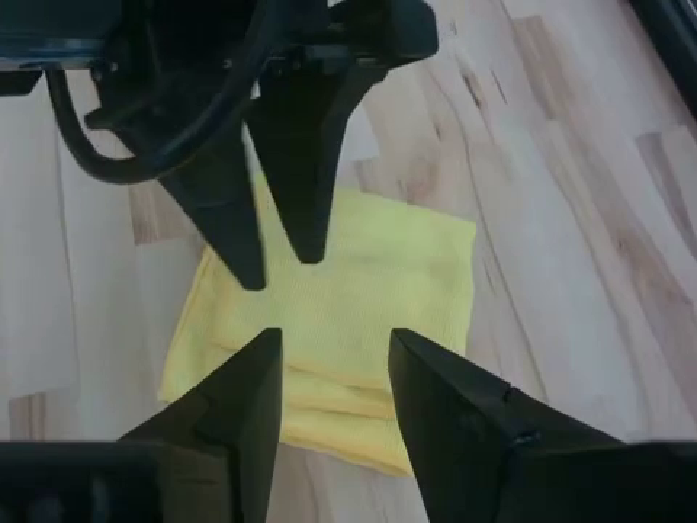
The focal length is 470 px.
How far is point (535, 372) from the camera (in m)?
0.28
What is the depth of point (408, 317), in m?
0.28
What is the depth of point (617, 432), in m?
0.27
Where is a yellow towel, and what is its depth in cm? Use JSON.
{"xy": [392, 282], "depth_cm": 28.5}
